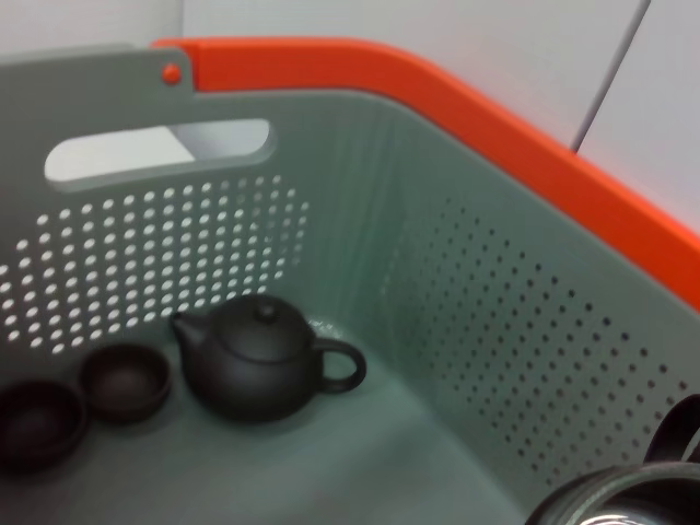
- Estimate the camera's range to the surface at (486, 141). Give it in mm. Just the number.
= 323
- For the log: distance between the surface at (679, 343) and the surface at (194, 217)? Give it in mm. Just the number.
= 231
- The surface at (679, 343) or the surface at (389, 492): which one is nearer the camera?
= surface at (679, 343)
- Depth to the surface at (194, 217), please. Give it in mm. Just the number.
= 336
- Determine whether the surface at (129, 409) or the surface at (27, 194) is closer to the camera.
= surface at (27, 194)
- Estimate the camera's range to the surface at (424, 335). Give it in mm. Just the number.
= 391
